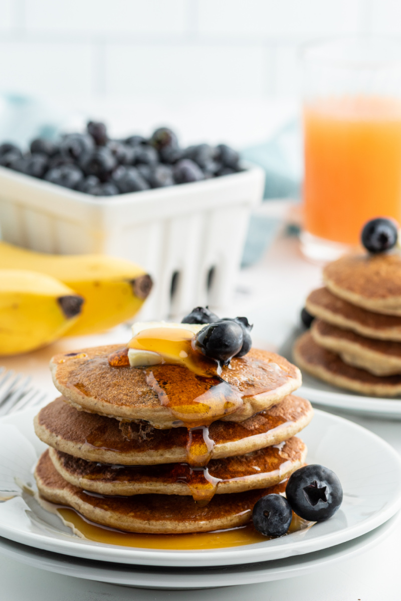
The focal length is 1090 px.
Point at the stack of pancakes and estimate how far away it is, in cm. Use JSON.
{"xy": [160, 448], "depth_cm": 33.4}
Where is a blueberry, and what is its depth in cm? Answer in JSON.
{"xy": [314, 493], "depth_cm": 33.3}
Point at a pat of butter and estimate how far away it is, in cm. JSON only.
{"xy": [166, 324], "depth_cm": 36.1}
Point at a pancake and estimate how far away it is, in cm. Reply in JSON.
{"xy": [164, 441], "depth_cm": 33.6}
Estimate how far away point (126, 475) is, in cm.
34.0
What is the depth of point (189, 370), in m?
0.345
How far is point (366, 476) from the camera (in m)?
0.357
